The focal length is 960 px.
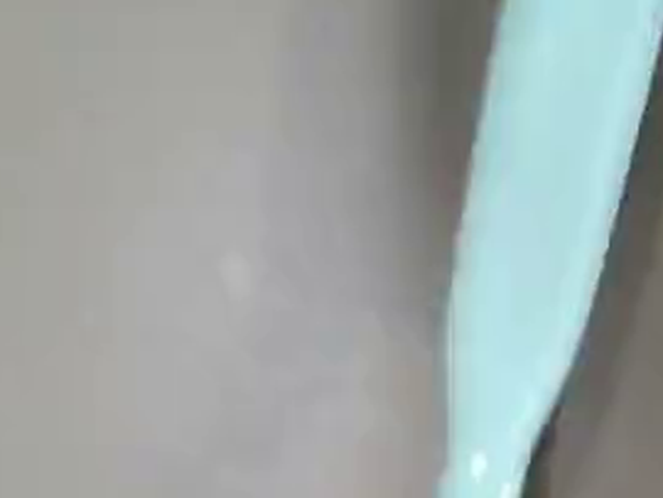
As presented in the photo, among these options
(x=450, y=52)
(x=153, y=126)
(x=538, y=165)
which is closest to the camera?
(x=538, y=165)

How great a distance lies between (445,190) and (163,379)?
0.115m

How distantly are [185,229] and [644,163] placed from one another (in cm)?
14.6

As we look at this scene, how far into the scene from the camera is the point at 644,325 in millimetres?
295

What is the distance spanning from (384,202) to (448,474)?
8.8 cm

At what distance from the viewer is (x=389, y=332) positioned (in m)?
0.311

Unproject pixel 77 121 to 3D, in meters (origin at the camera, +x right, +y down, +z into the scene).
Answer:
(-0.078, -0.039, 0.316)

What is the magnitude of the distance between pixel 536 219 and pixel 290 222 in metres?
0.086

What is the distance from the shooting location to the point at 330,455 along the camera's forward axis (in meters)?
0.323

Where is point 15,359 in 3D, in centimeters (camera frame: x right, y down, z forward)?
(-10.7, 3.9, 33.6)

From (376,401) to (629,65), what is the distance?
136 mm

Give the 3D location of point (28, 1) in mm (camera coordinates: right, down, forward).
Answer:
(-90, -73, 311)

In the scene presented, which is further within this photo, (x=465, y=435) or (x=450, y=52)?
(x=450, y=52)

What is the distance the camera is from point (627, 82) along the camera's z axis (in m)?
0.246

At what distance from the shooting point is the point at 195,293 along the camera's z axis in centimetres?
32.0

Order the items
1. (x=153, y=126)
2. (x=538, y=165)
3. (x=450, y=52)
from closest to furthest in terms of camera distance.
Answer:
(x=538, y=165) → (x=450, y=52) → (x=153, y=126)

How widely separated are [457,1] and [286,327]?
0.376ft

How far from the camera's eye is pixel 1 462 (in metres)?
0.345

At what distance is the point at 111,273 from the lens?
324 millimetres

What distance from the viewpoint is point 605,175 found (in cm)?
25.1

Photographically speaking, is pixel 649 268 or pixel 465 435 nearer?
pixel 465 435

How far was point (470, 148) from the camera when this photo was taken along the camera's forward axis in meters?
0.295

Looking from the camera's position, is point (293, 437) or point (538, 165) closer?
point (538, 165)
